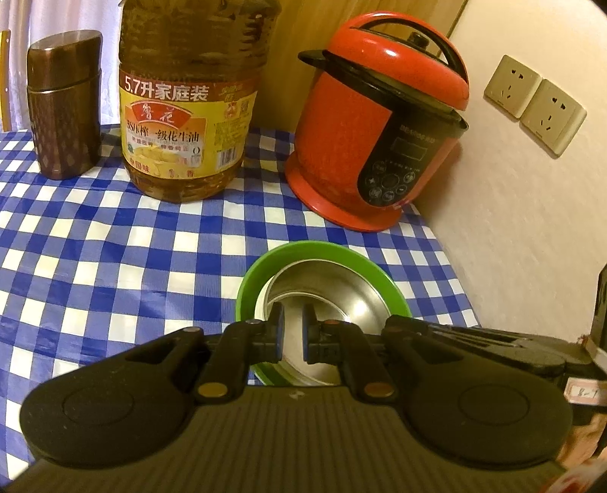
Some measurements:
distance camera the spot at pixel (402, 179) 32.4 centimeters
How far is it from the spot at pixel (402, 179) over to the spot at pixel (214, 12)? 27.9 centimeters
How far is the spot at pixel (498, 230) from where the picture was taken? 34.7 centimeters
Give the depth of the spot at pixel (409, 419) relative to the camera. 4.9 centimeters
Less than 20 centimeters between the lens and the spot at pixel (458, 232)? no
